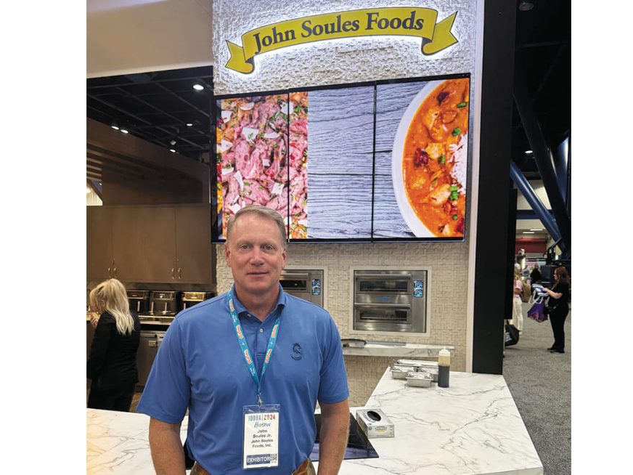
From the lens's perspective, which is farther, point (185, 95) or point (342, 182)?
point (185, 95)

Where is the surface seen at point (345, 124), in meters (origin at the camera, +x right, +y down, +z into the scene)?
(0.23, -0.89, 3.09)

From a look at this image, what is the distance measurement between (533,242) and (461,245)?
22.9 metres

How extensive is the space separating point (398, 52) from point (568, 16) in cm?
381

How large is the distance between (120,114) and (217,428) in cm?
624

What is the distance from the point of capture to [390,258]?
10.3 feet

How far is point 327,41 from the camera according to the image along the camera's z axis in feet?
10.5

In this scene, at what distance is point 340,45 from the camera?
318cm

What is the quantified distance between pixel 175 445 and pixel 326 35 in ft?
9.95

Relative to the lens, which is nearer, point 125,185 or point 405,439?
point 405,439

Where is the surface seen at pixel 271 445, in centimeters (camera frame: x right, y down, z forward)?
(-14, 66, 126)

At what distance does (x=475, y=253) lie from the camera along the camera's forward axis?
2.87 m

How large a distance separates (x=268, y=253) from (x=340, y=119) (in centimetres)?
202

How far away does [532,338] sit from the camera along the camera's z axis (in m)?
8.36

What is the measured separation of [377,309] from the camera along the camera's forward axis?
3181 millimetres

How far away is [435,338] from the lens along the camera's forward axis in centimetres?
306

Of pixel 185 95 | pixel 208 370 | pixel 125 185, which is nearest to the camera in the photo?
pixel 208 370

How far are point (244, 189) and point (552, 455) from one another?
3.49 meters

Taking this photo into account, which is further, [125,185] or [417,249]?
[125,185]

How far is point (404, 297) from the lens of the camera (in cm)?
311

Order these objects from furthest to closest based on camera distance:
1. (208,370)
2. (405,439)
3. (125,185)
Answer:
1. (125,185)
2. (405,439)
3. (208,370)

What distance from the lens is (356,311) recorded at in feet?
10.5

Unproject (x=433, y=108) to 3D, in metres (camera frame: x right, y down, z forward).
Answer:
(0.87, -0.96, 2.91)
